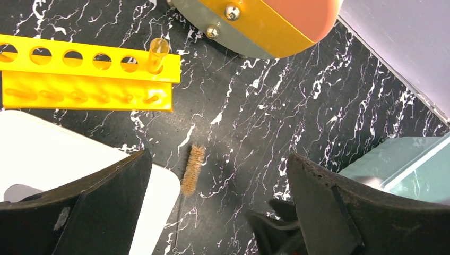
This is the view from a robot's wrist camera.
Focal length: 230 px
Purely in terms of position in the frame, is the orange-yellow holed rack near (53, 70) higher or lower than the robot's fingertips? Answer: The orange-yellow holed rack near (53, 70) is higher in the frame.
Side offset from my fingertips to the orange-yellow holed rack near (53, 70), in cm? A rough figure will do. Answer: Estimate: 19cm left.
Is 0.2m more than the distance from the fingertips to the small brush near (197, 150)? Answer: No.
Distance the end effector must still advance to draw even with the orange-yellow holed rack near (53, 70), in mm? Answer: About 142mm, forward only.
